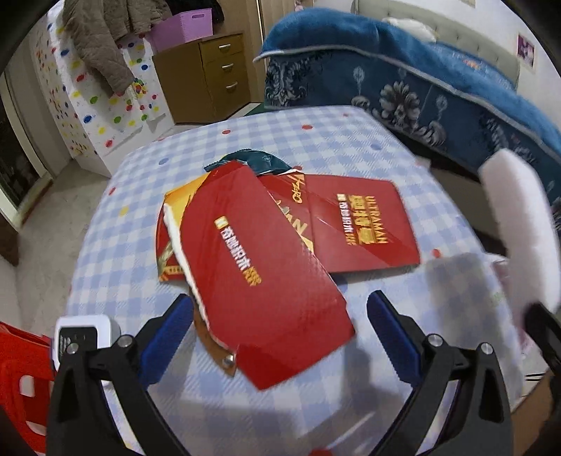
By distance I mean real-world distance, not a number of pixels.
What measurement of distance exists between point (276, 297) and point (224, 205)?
0.239 feet

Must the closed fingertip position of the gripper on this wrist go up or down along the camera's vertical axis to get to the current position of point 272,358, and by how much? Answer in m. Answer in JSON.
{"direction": "down", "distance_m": 0.034}

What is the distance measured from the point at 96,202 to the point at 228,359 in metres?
1.371

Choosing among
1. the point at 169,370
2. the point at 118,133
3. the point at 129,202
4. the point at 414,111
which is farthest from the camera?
the point at 118,133

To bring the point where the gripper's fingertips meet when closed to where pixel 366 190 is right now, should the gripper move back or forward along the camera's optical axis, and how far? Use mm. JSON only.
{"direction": "forward", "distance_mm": 32}

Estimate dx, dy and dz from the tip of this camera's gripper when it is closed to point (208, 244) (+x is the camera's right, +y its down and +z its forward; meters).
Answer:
(-0.046, -0.030, 0.005)

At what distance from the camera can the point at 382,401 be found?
9.2 cm

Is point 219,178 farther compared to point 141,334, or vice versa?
point 219,178

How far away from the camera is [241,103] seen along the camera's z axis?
1.278 m

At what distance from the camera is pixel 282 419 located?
93mm

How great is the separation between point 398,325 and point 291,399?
7.6 cm

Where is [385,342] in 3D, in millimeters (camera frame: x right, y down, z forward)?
(49, 49, 83)

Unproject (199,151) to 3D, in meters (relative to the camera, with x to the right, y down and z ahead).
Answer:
(-0.106, -0.113, 0.256)

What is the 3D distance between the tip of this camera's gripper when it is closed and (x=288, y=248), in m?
0.029

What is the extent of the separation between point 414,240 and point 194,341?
17.9 cm

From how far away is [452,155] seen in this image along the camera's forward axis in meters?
0.357

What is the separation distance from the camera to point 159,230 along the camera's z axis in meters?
0.149

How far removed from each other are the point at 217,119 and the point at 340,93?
103.5cm

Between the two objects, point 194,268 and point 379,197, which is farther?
point 379,197

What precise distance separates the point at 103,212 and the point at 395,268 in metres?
0.330

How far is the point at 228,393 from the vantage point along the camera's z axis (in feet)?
0.342

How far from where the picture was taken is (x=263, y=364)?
4.27 inches

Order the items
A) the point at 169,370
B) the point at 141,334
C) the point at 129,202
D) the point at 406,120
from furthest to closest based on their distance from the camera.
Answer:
the point at 406,120 → the point at 129,202 → the point at 169,370 → the point at 141,334

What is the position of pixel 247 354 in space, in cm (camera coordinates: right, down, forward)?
(-1.9, 6.7, 11.0)

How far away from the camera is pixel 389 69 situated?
28.8 cm

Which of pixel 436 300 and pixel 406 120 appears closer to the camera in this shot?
pixel 436 300

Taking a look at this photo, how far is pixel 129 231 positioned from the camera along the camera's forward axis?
186 mm
